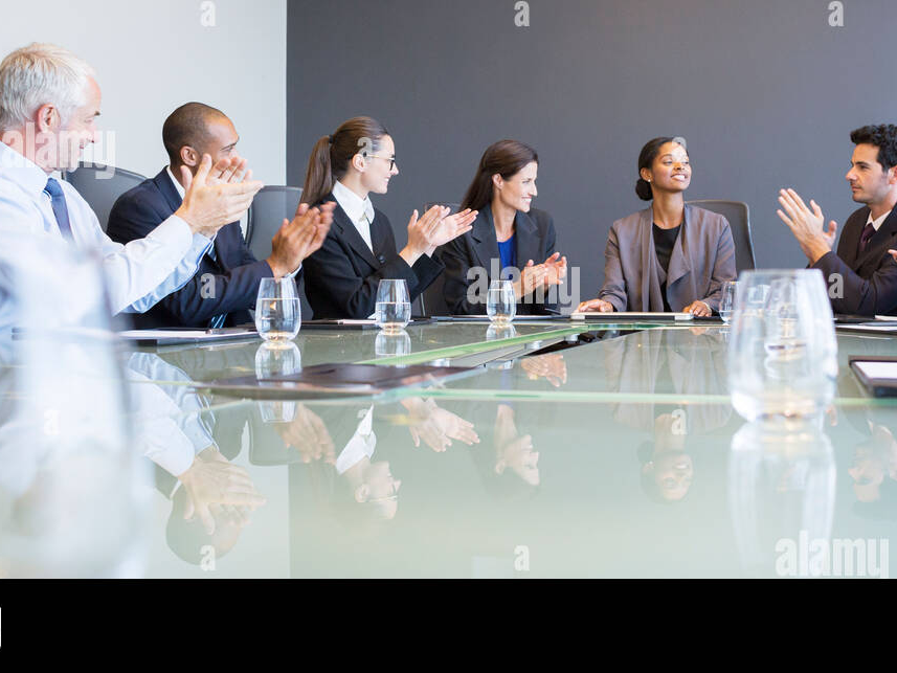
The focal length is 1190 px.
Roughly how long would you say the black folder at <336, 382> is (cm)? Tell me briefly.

About 30.3 centimetres, I think.

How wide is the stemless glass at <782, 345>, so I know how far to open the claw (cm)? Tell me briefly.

It's about 9.3 centimetres across.

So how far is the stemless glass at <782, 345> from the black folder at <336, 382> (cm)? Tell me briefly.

Approximately 49.2 centimetres.

